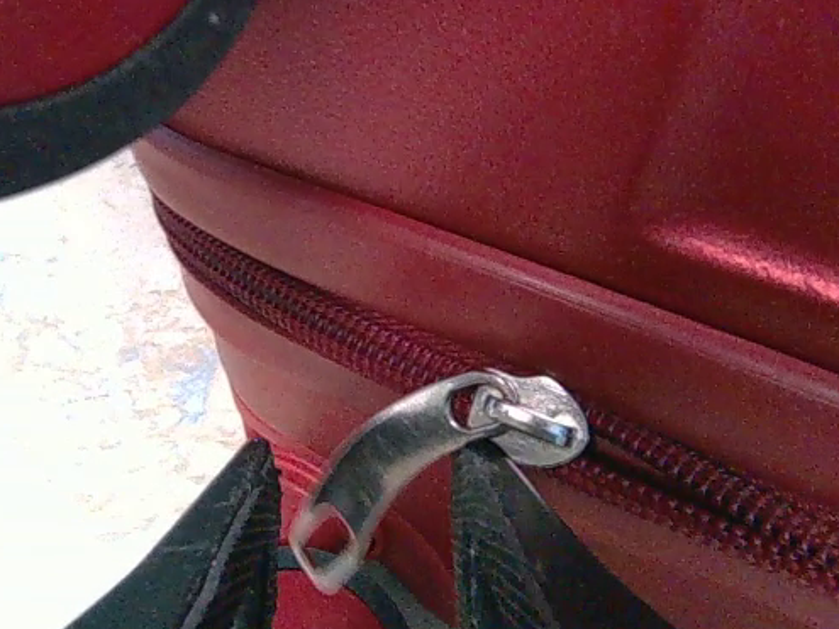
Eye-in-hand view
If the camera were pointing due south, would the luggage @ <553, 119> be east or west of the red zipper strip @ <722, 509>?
East.

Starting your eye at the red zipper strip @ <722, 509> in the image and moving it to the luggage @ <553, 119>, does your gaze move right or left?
Left.

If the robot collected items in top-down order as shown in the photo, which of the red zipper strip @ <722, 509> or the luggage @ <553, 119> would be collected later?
The red zipper strip.

